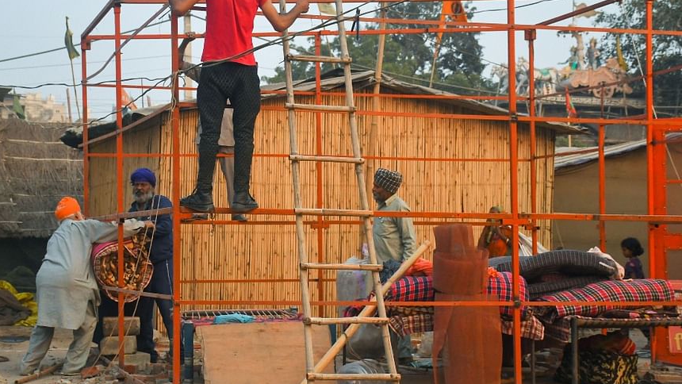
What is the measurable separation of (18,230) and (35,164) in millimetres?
1165

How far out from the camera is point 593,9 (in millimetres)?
8490

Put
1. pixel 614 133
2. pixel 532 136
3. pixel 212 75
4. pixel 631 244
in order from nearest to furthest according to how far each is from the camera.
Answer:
pixel 212 75 < pixel 532 136 < pixel 631 244 < pixel 614 133

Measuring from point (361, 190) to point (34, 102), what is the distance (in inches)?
2514

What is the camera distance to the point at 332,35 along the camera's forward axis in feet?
27.7

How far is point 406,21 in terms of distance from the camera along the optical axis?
8151 millimetres

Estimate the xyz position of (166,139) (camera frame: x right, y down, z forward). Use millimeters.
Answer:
(-2113, -637, 11583)

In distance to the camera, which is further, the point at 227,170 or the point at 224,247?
the point at 224,247

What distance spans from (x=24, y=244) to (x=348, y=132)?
20.4ft

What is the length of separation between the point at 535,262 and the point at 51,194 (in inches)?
404

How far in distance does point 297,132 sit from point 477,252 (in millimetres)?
5628

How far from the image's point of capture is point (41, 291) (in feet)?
26.4

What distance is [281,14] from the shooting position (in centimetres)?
667

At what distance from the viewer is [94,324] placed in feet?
27.0

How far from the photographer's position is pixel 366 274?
787cm

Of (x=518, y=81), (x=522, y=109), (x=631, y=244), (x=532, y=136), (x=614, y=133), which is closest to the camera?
(x=532, y=136)

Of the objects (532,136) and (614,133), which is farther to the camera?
(614,133)

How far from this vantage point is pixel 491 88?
33388 mm

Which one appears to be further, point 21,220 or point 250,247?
point 21,220

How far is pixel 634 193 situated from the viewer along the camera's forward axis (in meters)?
15.7

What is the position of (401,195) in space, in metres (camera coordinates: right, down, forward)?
(0.80, 0.05, 12.71)

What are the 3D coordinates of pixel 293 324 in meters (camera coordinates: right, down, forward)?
(-0.35, 0.99, 7.14)

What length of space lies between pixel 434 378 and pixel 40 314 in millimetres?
3367
